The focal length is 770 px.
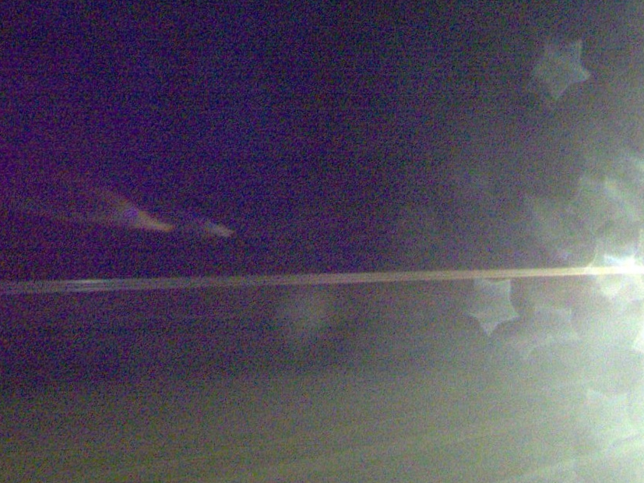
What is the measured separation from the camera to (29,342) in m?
11.9

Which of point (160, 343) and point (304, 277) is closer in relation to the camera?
point (160, 343)

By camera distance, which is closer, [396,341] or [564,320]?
[396,341]

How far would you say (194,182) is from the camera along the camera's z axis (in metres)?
35.9

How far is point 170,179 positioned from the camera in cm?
3507

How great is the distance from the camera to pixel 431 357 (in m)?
9.39

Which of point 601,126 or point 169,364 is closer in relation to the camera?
point 169,364

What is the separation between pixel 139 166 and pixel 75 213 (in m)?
6.95

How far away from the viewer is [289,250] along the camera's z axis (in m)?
32.3

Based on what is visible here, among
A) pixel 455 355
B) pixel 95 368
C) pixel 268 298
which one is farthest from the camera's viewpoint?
pixel 268 298

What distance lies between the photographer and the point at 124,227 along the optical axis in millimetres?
33174

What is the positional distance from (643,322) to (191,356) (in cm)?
787

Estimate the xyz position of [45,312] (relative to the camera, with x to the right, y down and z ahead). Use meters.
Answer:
(-6.72, 1.68, 19.89)

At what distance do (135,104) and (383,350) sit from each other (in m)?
32.3

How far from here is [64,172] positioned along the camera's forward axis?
111 feet

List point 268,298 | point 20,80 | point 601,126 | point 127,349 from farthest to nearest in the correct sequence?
point 601,126
point 20,80
point 268,298
point 127,349

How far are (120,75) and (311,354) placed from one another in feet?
106

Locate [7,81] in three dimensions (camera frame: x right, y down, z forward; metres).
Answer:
(-11.11, -5.50, 28.95)

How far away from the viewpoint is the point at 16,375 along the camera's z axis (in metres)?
8.46

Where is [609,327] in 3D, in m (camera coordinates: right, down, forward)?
(4.70, 1.36, 12.23)

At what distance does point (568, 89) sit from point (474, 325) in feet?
114

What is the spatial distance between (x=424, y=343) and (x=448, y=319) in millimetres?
3496

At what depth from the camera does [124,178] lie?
39908 millimetres
